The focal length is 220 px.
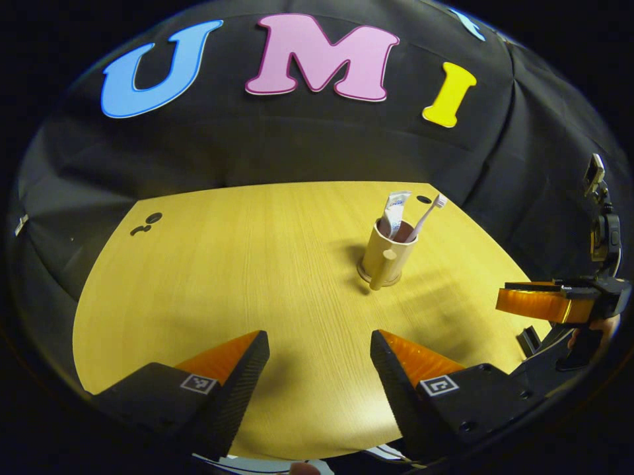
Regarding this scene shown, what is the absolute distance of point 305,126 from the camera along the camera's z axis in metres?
0.469

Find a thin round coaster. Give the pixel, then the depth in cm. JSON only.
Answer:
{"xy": [360, 268], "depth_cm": 38.8}

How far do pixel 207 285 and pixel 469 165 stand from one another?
96.5cm

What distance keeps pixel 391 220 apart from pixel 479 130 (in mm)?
670

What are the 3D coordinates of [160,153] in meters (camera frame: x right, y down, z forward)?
(-0.417, -0.258, 0.407)

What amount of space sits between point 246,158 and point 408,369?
0.591 metres

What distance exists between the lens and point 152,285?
1.018 ft

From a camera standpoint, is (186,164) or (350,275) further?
(186,164)

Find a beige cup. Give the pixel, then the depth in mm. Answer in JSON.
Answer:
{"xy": [387, 254], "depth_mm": 284}

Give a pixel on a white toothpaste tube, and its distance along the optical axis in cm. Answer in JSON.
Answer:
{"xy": [394, 210], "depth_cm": 30.8}

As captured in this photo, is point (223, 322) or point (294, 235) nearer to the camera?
point (223, 322)

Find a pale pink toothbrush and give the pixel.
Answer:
(430, 211)

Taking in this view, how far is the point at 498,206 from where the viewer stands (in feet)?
2.214

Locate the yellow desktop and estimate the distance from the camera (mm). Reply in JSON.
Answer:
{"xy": [244, 284], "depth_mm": 346}

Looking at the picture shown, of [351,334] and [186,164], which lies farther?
[186,164]

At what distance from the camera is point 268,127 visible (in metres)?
0.449

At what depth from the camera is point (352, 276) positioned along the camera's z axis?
0.379 meters

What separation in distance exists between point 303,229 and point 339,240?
0.283 feet

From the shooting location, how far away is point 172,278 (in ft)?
1.087

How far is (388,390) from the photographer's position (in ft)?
0.267

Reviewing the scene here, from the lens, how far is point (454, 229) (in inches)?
20.68

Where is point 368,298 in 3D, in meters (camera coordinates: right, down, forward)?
(0.087, 0.118, 0.341)
